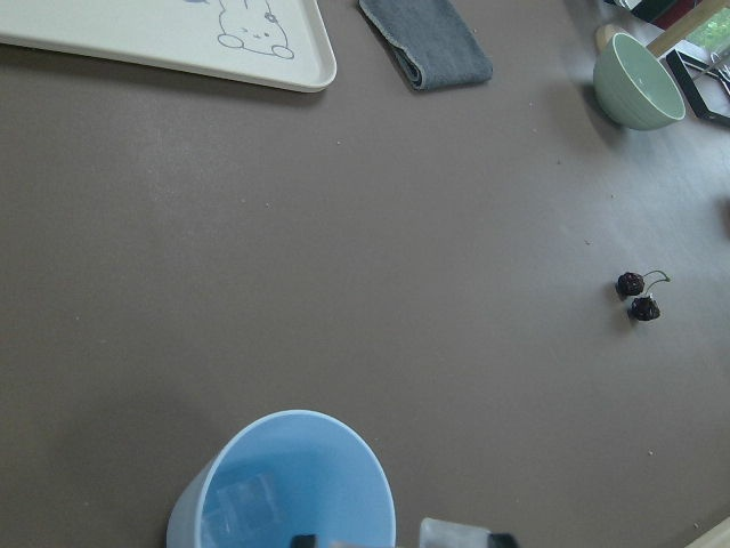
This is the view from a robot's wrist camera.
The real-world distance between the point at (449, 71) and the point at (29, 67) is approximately 34.7 cm.
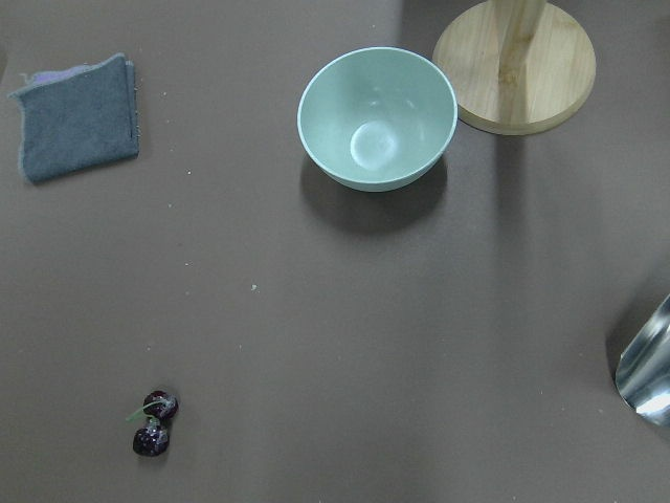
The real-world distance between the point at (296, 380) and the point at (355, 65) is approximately 28.0 cm.
